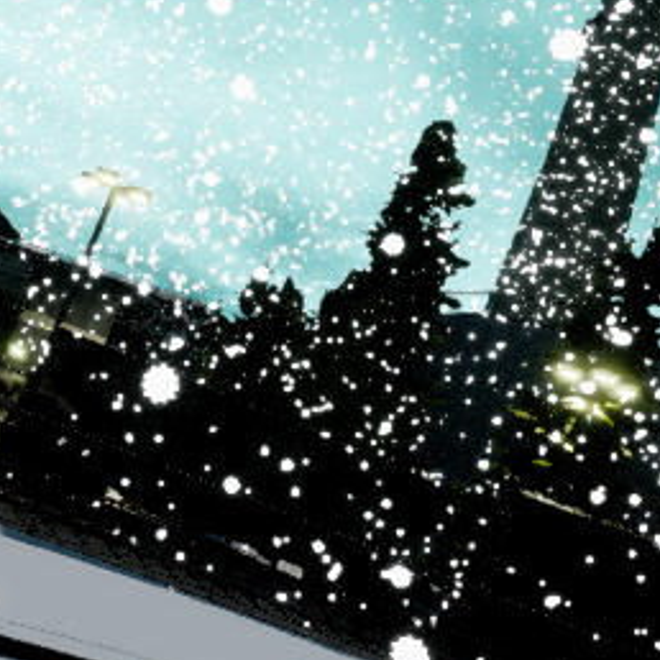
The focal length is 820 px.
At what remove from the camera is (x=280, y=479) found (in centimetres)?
2276

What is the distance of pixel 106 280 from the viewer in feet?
98.7

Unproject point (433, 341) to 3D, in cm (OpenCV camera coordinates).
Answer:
(395, 47, 3692)

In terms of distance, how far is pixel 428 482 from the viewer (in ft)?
79.9

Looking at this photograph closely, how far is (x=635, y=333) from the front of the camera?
3156 cm

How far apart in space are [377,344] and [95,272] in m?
24.0

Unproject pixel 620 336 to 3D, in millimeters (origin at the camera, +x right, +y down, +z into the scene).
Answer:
(2699, 53, 8937)

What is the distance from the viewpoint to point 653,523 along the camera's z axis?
35565 mm

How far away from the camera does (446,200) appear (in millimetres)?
37125

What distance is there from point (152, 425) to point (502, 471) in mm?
14196

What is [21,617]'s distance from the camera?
8.75m

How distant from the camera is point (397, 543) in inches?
1481

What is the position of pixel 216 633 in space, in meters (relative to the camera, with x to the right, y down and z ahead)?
(-1.89, 4.77, 12.90)

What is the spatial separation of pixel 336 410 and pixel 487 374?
7.56m

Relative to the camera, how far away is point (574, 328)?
103 feet
